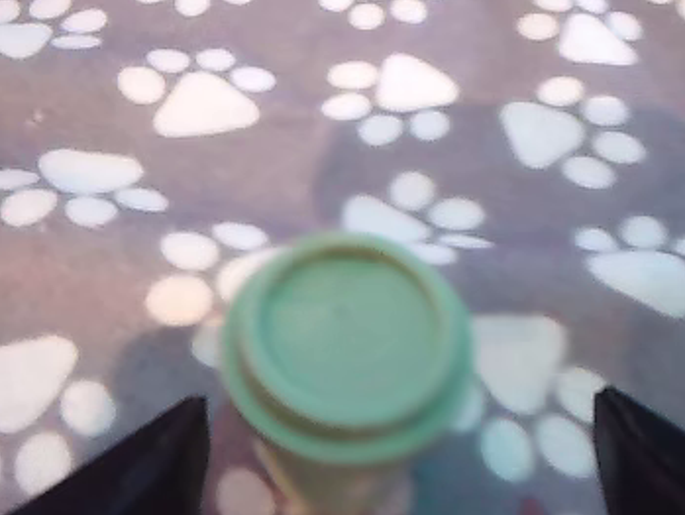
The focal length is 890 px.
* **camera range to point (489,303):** 17 cm
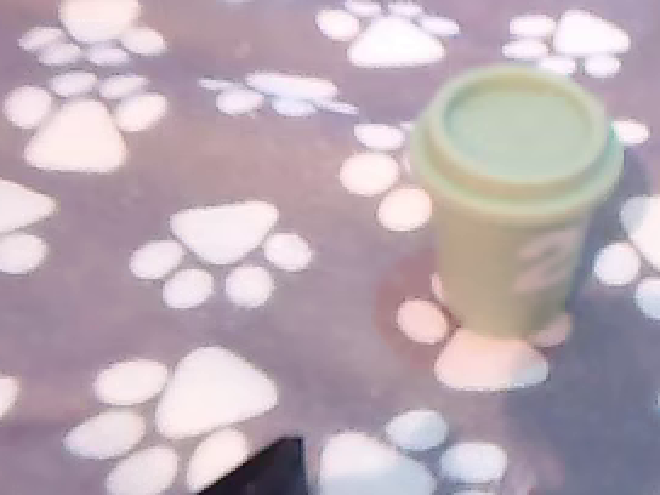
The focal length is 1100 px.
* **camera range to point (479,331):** 20 cm
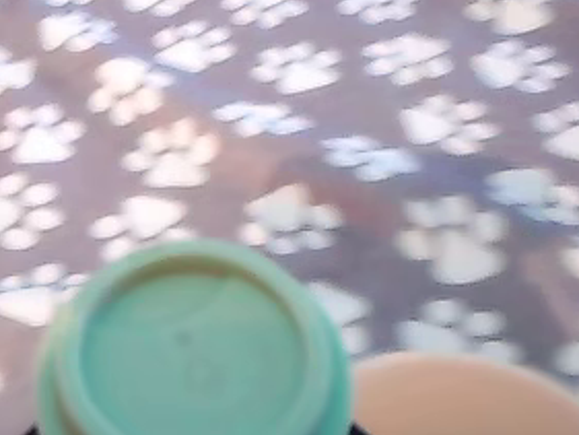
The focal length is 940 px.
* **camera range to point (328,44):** 39 cm
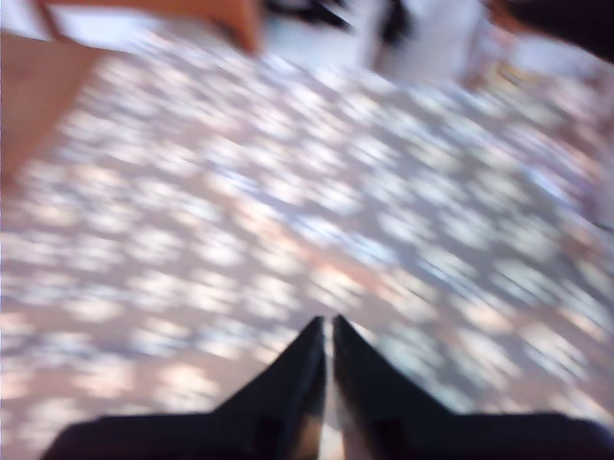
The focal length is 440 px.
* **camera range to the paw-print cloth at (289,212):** 36 cm
